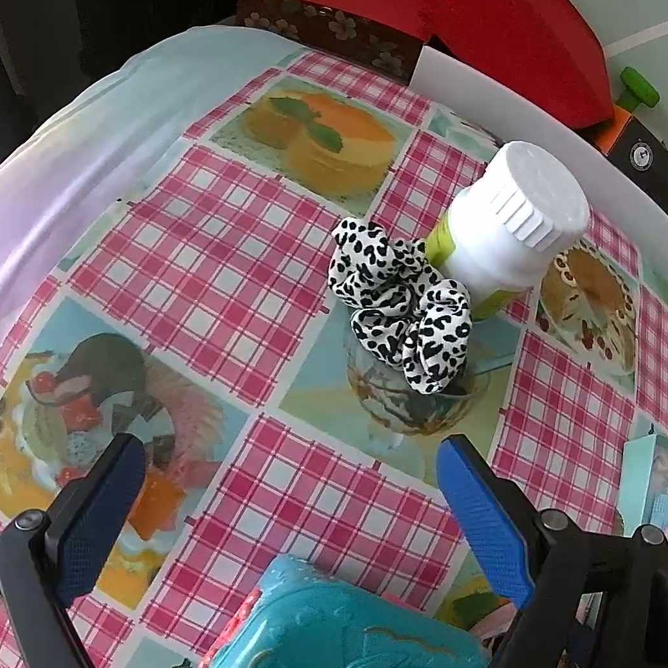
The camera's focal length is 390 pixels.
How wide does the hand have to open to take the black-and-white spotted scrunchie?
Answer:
about 50 mm
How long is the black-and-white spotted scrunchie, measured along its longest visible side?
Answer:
about 85 mm
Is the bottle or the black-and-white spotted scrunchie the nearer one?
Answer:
the bottle
